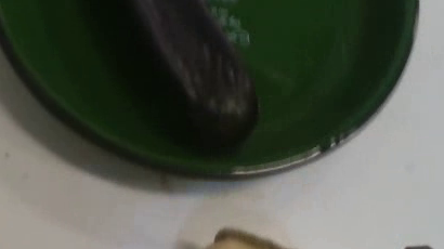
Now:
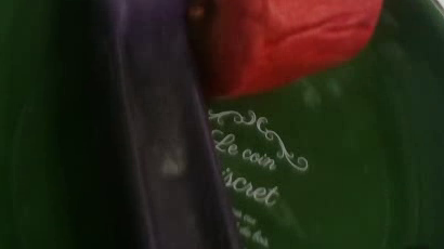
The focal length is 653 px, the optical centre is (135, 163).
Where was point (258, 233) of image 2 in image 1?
[232, 17]
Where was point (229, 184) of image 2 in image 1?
out of view
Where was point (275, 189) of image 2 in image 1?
out of view
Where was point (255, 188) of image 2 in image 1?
out of view
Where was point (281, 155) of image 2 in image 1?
out of view
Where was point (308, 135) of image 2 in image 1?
out of view
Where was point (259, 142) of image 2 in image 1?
out of view
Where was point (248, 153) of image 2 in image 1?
out of view
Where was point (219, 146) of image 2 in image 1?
out of view
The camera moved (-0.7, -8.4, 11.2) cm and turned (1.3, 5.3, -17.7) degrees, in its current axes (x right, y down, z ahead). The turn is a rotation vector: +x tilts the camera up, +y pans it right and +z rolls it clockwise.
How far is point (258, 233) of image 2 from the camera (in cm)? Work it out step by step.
Match in image 1: (232, 17)
Lens distortion: small
With the camera's turn undone = (232, 17) rotated by (-1.3, -5.3, 17.7) degrees = (208, 61)
Shift in y = 61 - 233 = -172 px
Pixels from centre = 61 - 163 = -102 px
Depth = (focal length * move down - pixels from centre * move ahead) / shift = (653 * (-8.4) - (-102) * 11.2) / (-172) = (-5485.2 - (-1142.4)) / (-172) = -4342.8 / (-172) = 25.2 cm
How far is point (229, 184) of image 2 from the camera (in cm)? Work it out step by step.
Match in image 1: out of view, so can't triangulate
Estimated depth ≈ 25.5 cm
